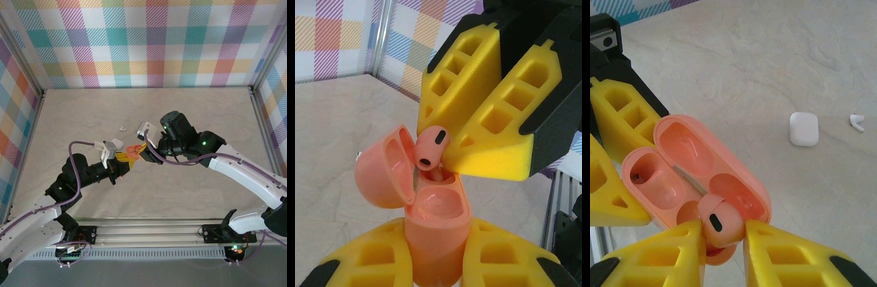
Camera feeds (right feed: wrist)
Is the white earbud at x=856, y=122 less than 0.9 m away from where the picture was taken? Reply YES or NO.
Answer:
YES.
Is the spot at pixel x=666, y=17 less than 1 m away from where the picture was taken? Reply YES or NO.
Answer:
YES.
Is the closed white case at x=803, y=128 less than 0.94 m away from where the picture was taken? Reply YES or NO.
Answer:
YES.
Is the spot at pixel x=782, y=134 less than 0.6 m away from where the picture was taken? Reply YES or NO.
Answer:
YES.
